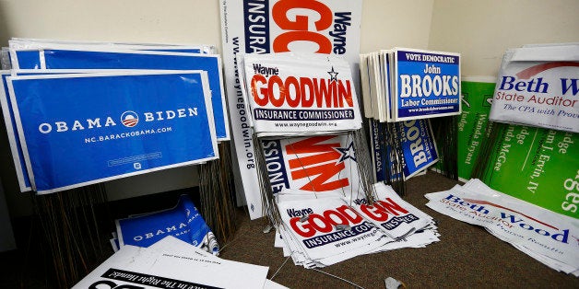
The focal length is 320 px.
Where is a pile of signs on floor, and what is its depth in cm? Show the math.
Location: (348, 225)
Edge pixels: (277, 228), (434, 225)
Span in pixels = sqrt((434 - 277)**2 + (228 - 225)**2) = 157 px
True span ~ 84.7 cm
Distance from the camera = focal length * true span / span in pixels = 320 * 84.7 / 157 = 172.6 cm
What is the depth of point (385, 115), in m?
1.982
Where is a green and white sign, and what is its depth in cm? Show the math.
Location: (473, 121)
Edge pixels: (464, 180), (480, 76)
Span in pixels = sqrt((480 - 464)**2 + (180 - 76)**2) = 105 px
True span ~ 74.4 cm
Distance from the camera = focal length * true span / span in pixels = 320 * 74.4 / 105 = 226.7 cm
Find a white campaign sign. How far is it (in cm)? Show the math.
Location: (301, 95)
Edge pixels: (245, 84), (358, 104)
Span in pixels = sqrt((358 - 245)**2 + (104 - 84)**2) = 115 px
True span ~ 63.2 cm
Distance from the camera = focal length * true span / span in pixels = 320 * 63.2 / 115 = 175.9 cm
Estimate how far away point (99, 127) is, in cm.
132.7
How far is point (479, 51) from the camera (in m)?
2.194
